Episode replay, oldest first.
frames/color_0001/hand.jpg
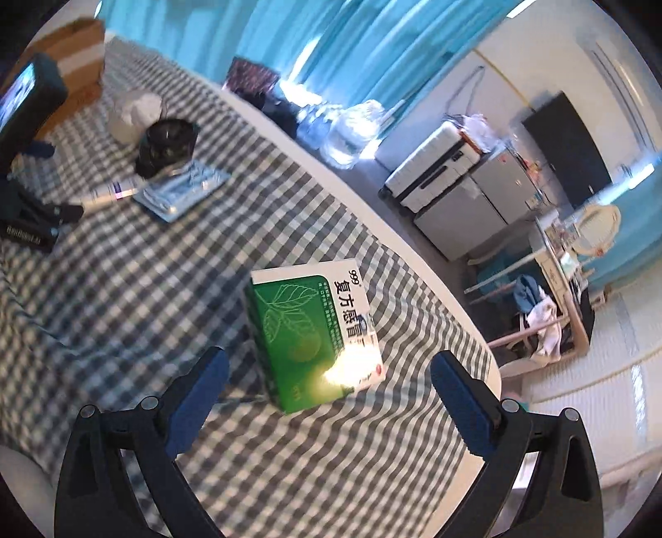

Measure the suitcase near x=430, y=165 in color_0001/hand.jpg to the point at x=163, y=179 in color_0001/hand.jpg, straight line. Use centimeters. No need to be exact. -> Roughly 136 cm.
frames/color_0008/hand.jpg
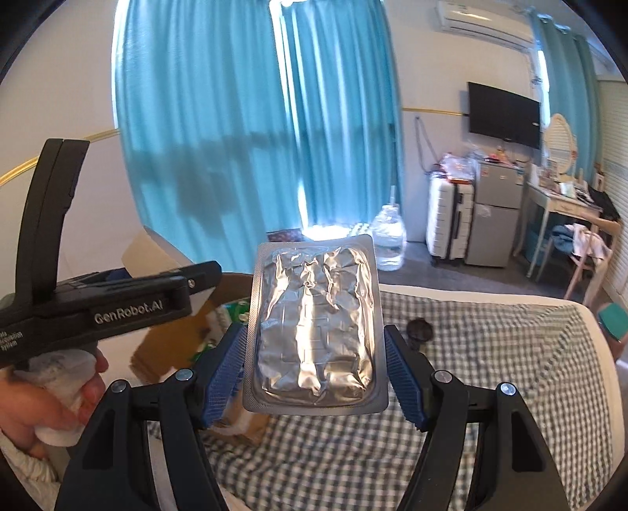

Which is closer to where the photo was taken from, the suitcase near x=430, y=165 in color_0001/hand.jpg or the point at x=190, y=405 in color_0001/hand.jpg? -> The point at x=190, y=405 in color_0001/hand.jpg is nearer the lens.
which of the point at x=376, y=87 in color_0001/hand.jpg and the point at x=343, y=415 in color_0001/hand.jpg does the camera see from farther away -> The point at x=376, y=87 in color_0001/hand.jpg sits farther back.
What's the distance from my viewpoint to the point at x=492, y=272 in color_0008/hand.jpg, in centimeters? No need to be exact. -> I'd estimate 147 cm.
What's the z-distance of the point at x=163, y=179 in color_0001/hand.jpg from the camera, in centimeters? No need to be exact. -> I'd estimate 20 cm.
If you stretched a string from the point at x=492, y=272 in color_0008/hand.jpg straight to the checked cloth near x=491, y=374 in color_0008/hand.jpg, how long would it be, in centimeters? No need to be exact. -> 154 cm
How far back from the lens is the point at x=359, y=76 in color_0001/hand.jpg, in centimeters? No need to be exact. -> Its depth is about 140 cm.
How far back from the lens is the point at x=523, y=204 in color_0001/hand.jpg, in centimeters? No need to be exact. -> Roughly 109 cm.
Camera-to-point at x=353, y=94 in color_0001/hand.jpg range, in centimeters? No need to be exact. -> Maybe 152 cm.
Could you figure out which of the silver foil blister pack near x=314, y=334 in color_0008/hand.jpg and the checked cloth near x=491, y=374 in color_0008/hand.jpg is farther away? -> The checked cloth is more distant.
